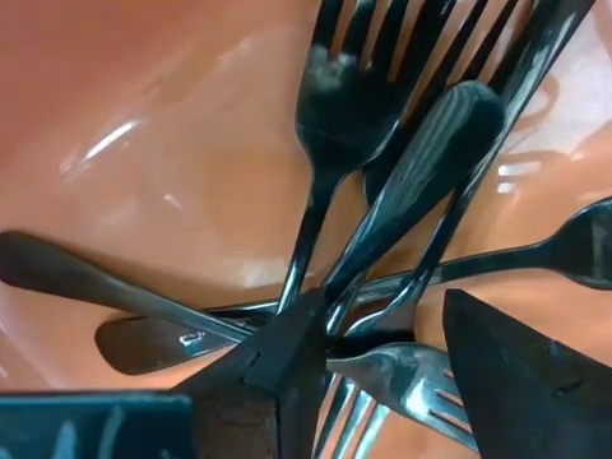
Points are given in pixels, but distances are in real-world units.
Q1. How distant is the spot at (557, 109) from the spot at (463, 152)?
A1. Around 1.1 inches

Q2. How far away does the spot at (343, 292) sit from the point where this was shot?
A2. Around 4.3 inches

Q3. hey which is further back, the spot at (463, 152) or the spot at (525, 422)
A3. The spot at (463, 152)

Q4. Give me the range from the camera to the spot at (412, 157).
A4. Around 4.0 inches

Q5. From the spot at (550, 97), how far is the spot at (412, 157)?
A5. Around 1.5 inches

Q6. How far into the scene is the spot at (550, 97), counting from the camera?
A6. Around 3.8 inches

